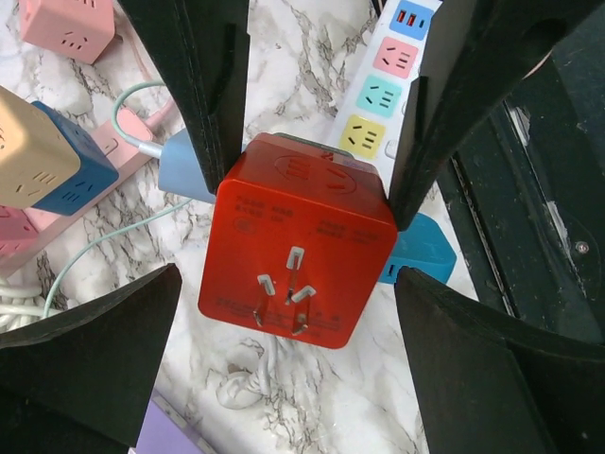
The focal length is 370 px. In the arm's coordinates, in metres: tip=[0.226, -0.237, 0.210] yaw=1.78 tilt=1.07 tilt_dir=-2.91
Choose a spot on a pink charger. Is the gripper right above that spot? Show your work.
Pink charger: pixel (77, 28)
Going straight down, the gripper lands at: (289, 278)
Gap right in the picture ≈ -0.203 m
Gap up in the picture ≈ 0.230 m
Picture right, in the arm's axes = (cos(yaw), sin(yaw)) = (cos(1.78), sin(1.78)) = (-0.208, 0.978)
Picture up, in the arm's axes = (-sin(yaw), cos(yaw)) = (-0.978, -0.208)
Move = gap right × picture right + gap up × picture up = -0.203 × (-0.208, 0.978) + 0.230 × (-0.978, -0.208) = (-0.183, -0.246) m
Goal = tip + move = (0.226, -0.237) + (-0.183, -0.246) = (0.043, -0.483) m
Length of the move = √((-0.183)² + (-0.246)²) = 0.307 m
Lined up (within 0.02 m)? 0.307 ≥ 0.02, so no
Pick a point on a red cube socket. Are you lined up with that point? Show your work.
Red cube socket: pixel (303, 234)
Going straight down, the gripper lands at: (289, 278)
Gap right in the picture ≈ 0.008 m
Gap up in the picture ≈ 0.013 m
Picture right, in the arm's axes = (cos(yaw), sin(yaw)) = (cos(1.78), sin(1.78)) = (-0.208, 0.978)
Picture up, in the arm's axes = (-sin(yaw), cos(yaw)) = (-0.978, -0.208)
Move = gap right × picture right + gap up × picture up = 0.008 × (-0.208, 0.978) + 0.013 × (-0.978, -0.208) = (-0.014, 0.005) m
Goal = tip + move = (0.226, -0.237) + (-0.014, 0.005) = (0.212, -0.232) m
Length of the move = √((-0.014)² + 0.005²) = 0.015 m
Lined up (within 0.02 m)? 0.015 < 0.02, so yes
